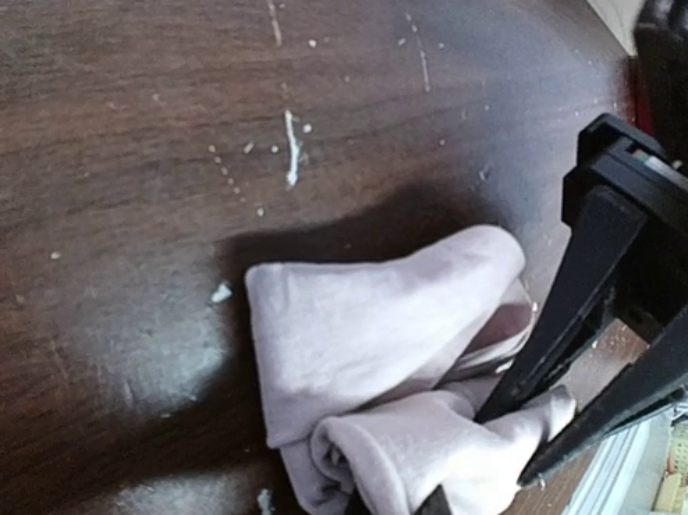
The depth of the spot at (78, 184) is 68 mm.
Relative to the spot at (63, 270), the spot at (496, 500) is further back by 32 mm.
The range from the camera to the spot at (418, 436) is 88 mm.
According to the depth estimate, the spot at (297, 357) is 92 mm from the camera.
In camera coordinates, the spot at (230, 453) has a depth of 88 mm.
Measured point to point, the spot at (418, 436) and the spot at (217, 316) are 46 mm apart.
